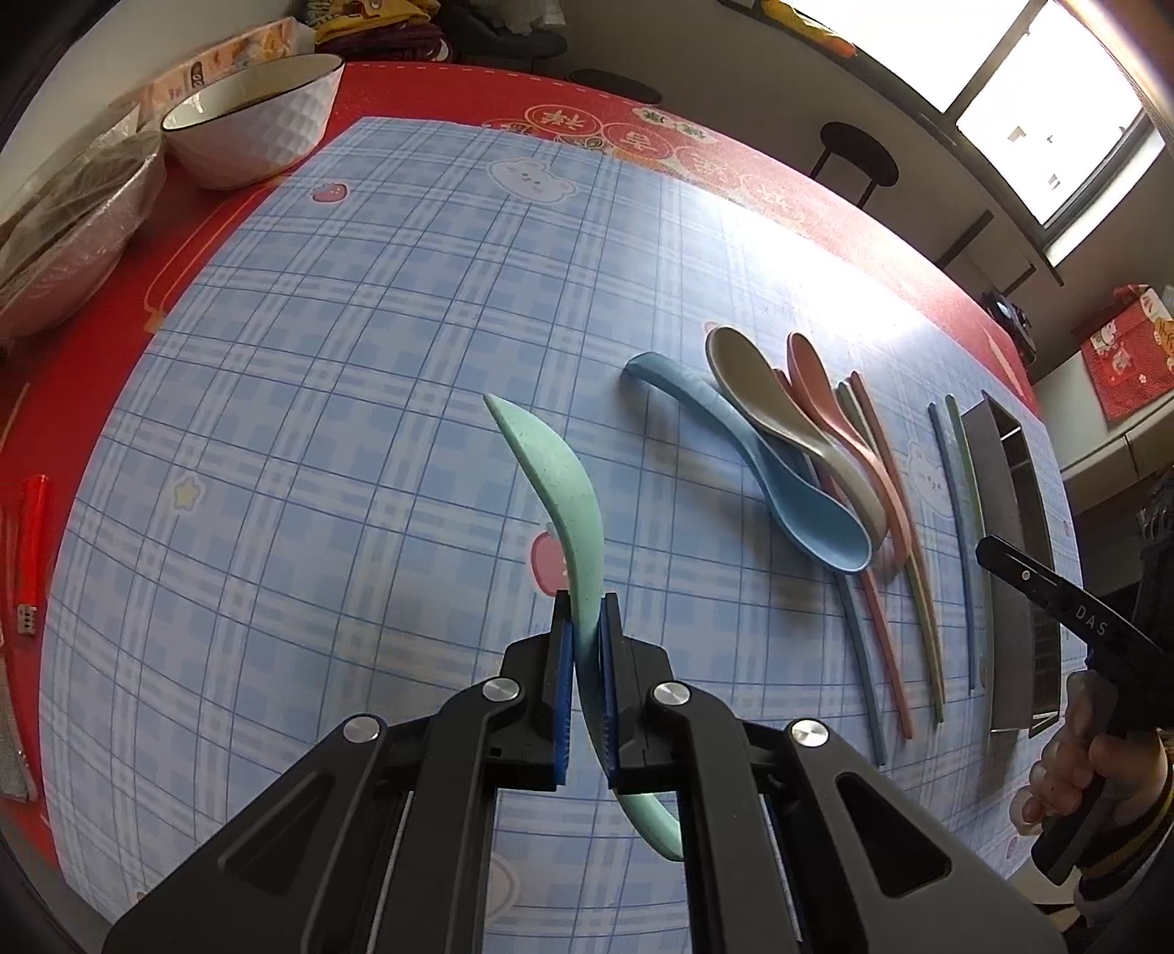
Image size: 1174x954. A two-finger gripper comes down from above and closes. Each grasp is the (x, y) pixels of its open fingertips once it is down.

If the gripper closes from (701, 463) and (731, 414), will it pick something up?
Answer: Yes

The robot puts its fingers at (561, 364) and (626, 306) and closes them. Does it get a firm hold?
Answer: No

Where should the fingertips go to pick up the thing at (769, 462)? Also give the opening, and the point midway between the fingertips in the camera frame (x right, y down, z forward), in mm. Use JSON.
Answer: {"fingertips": [[711, 499], [763, 426]], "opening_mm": 57, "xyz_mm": [72, -13, 201]}

